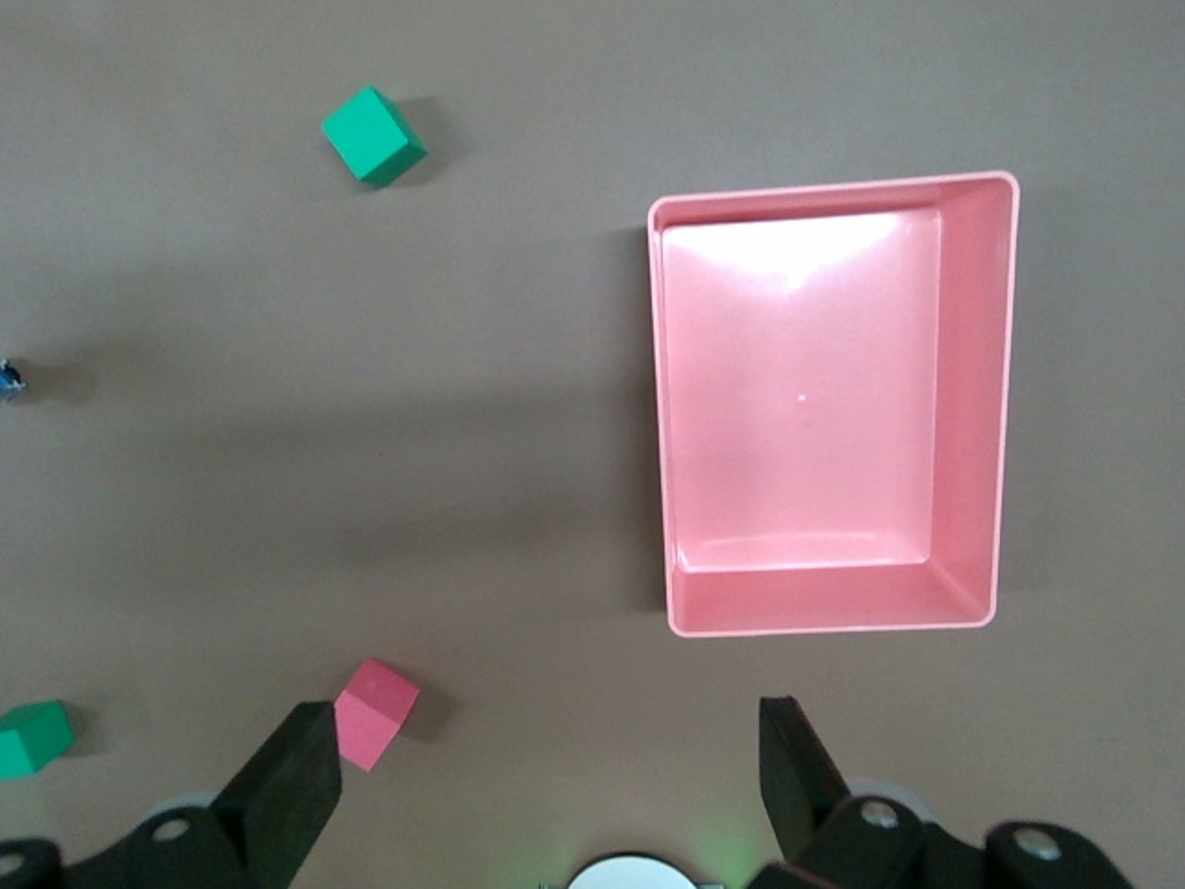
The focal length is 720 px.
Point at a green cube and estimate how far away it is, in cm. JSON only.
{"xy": [367, 130], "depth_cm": 53.1}
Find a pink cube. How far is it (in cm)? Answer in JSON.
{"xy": [376, 702], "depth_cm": 64.1}
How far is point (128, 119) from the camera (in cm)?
58.7
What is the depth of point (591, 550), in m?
0.647
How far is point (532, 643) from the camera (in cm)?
67.2
